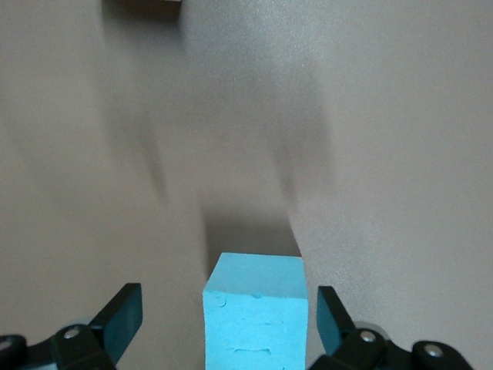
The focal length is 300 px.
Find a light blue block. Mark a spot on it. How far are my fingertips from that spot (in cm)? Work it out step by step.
Where the fingertips would meet: pixel (230, 301), depth ≈ 16.4 cm
Light blue block: pixel (256, 294), depth ≈ 17.3 cm
Ahead = object depth - fingertip depth = 17.3 - 16.4 = 0.9 cm
Right of the fingertips ≈ 1.4 cm
Down from the fingertips ≈ -0.1 cm
Total distance = √(ahead² + right² + down²) = √(0.9² + 1.4² + (-0.1)²) = 1.7 cm
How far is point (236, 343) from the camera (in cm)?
17.8
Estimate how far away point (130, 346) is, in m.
0.26
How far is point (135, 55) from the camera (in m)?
0.21
